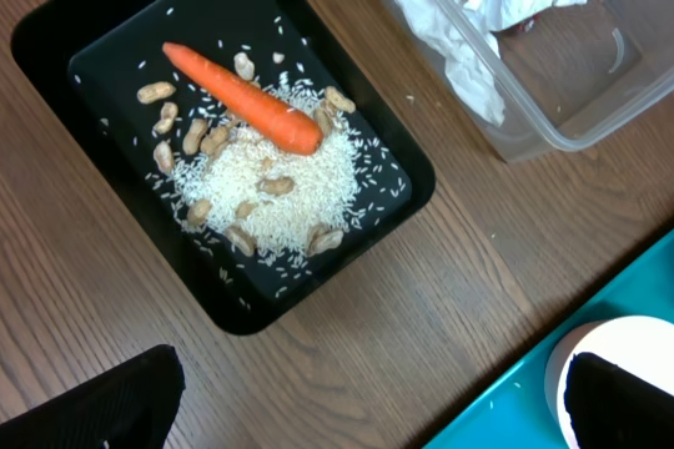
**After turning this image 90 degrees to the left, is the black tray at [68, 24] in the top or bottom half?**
bottom

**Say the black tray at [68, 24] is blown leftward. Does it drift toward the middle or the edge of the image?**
the edge

